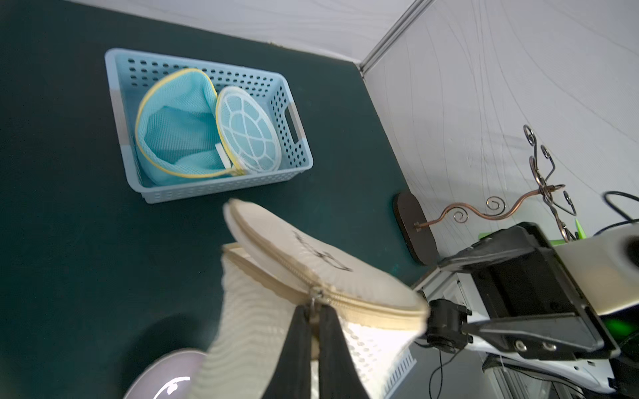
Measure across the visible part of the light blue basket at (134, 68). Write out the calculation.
Actual span ≈ 30.0 cm
Edge pixels: (116, 128), (293, 99)
Apparent span = sqrt((293 - 116)^2 + (128 - 99)^2) = 179 px
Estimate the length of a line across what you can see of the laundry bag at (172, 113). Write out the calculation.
Actual span ≈ 13.9 cm
Edge pixels: (161, 79), (195, 178)
Apparent span = sqrt((195 - 161)^2 + (178 - 79)^2) = 105 px
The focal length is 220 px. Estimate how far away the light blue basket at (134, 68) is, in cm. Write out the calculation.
Distance = focal length * actual span / apparent span = 220 * 30.0 / 179 = 36.9 cm
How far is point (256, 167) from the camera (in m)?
0.427
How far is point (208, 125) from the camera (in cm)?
42.1
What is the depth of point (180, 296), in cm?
34.0
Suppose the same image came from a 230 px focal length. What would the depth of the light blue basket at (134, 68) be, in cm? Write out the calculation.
Distance = focal length * actual span / apparent span = 230 * 30.0 / 179 = 38.5 cm
